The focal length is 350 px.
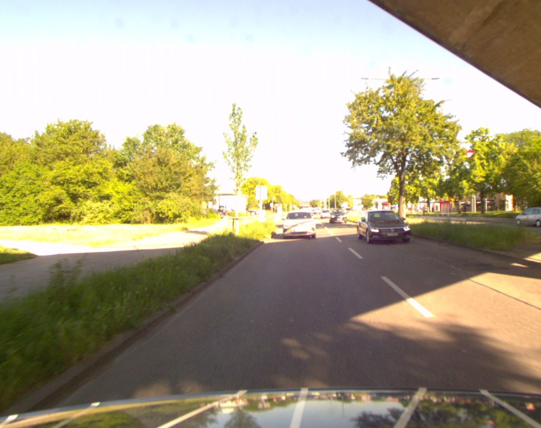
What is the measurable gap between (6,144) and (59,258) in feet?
127

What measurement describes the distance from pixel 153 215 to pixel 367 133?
21.7 metres

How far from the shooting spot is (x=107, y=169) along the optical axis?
124 ft

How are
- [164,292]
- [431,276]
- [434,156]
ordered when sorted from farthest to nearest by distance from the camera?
[434,156] → [431,276] → [164,292]

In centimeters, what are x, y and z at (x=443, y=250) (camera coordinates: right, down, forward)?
(621, 131, 1188)

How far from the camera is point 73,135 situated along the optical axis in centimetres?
4146

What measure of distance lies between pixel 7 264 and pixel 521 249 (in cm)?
1512

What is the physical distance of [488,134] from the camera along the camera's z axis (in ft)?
160

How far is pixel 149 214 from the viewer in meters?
34.4

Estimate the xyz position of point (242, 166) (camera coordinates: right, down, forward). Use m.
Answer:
(-1.27, -2.33, 17.44)

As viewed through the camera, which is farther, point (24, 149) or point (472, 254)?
point (24, 149)

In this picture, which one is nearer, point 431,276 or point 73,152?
point 431,276

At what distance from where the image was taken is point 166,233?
885 inches

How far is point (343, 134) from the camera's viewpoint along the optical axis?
78.9 feet

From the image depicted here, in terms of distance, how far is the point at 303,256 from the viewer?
488 inches

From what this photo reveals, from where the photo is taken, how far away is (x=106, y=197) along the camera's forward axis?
36.9 m

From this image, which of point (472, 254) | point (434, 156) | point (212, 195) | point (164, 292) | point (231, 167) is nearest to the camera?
point (164, 292)

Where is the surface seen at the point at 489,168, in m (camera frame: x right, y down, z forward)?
(33.95, -7.00, 50.56)

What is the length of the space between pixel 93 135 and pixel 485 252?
144 feet

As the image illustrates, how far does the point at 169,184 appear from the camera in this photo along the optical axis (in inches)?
1373

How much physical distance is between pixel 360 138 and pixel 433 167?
621 cm

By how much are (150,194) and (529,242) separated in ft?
115

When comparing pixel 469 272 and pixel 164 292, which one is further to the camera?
pixel 469 272
